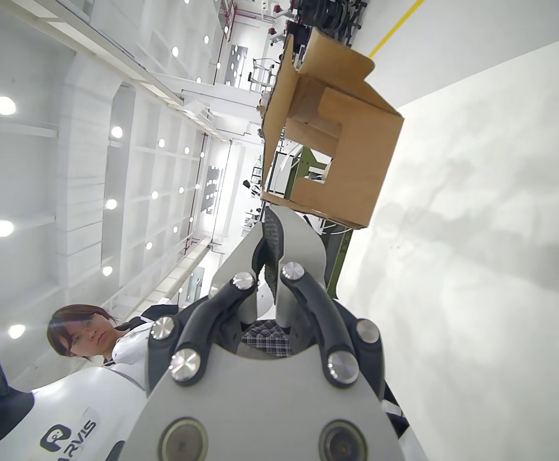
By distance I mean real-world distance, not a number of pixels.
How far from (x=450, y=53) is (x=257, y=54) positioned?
6.795 m

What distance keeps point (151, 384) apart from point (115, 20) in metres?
5.392

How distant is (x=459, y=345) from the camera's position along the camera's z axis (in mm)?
272

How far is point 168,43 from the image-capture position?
4.534m

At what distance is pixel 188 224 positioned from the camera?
743.1cm

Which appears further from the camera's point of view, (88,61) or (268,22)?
(268,22)

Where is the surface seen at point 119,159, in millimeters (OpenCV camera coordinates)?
(-3239, -1283, 4349)

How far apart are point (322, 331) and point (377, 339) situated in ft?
0.062

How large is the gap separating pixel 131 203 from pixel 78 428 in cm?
563.1

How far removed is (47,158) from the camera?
3197 millimetres

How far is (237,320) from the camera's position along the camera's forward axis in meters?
0.082

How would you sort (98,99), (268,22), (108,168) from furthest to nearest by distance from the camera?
(268,22), (108,168), (98,99)

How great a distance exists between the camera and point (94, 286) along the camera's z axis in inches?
168.48

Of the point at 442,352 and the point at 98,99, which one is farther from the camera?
the point at 98,99

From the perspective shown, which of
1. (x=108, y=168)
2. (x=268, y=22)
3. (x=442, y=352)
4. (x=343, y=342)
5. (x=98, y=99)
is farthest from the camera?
(x=268, y=22)

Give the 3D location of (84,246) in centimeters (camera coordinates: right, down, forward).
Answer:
(-367.0, 53.5, 395.7)

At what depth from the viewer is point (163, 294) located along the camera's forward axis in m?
5.967

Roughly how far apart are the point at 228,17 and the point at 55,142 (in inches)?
243.37

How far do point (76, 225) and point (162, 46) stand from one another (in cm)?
418.9

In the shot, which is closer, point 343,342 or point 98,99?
point 343,342

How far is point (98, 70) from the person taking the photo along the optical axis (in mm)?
3473

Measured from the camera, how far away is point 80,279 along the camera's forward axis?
3956 millimetres

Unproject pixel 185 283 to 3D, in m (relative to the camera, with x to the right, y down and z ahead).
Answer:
(-2.801, 2.061, 6.723)
